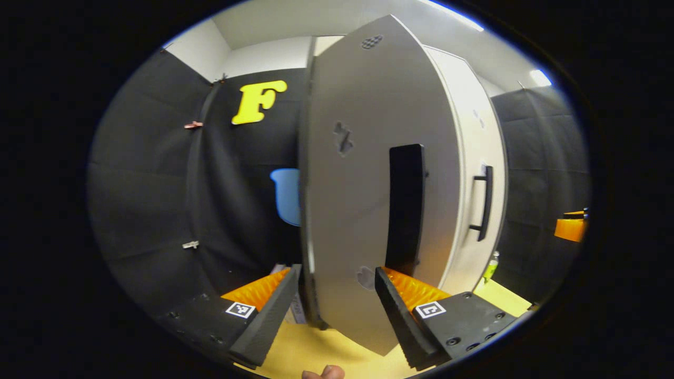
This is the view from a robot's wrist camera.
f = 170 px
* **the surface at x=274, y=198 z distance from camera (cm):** 78.9
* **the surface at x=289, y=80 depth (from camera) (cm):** 75.1
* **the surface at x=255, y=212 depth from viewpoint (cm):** 77.4
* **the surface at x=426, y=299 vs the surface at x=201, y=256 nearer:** surface at x=426, y=299
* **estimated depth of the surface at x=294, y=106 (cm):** 77.0
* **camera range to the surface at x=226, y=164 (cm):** 72.6
